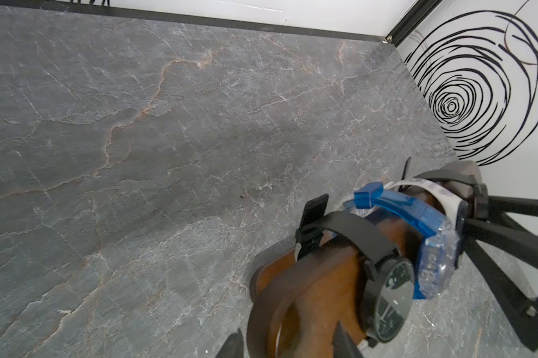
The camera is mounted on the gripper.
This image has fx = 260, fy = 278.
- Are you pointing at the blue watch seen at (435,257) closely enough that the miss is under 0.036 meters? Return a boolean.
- false
